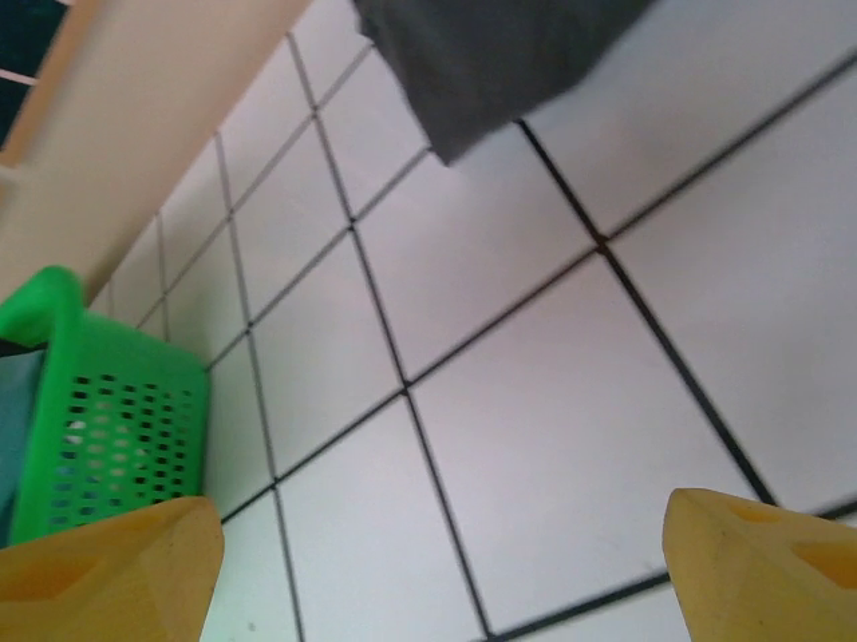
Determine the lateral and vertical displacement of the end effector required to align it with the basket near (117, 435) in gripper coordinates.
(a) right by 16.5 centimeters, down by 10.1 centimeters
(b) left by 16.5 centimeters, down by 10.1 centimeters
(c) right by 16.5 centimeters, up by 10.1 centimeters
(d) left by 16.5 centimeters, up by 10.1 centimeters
b
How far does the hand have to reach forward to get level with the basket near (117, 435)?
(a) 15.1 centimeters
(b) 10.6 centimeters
a
